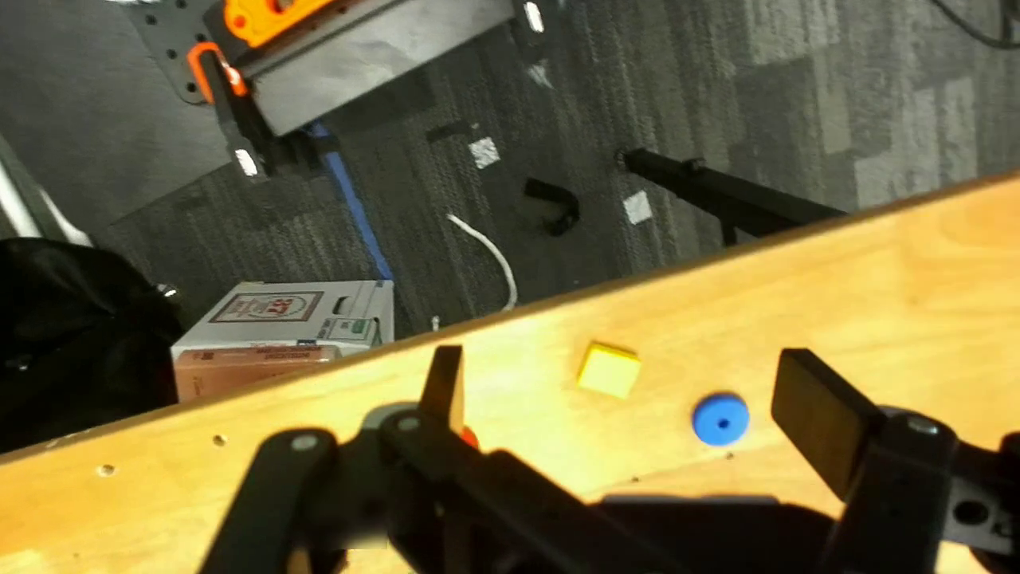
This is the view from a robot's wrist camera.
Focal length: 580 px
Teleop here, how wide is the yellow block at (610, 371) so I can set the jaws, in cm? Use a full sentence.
The real width of the yellow block at (610, 371) is roughly 4 centimetres.
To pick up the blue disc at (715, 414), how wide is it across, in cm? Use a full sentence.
The real width of the blue disc at (715, 414) is roughly 4 centimetres.
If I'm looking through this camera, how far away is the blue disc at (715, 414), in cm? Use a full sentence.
The blue disc at (715, 414) sits 38 centimetres from the camera.
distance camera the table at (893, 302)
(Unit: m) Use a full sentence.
Measured from the camera, the table at (893, 302) is 0.37 metres away.
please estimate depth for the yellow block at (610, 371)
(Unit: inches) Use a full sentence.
The estimated depth of the yellow block at (610, 371) from the camera is 14 inches.
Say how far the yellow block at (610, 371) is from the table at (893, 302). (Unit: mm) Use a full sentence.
Between the yellow block at (610, 371) and the table at (893, 302), the distance is 185 millimetres.
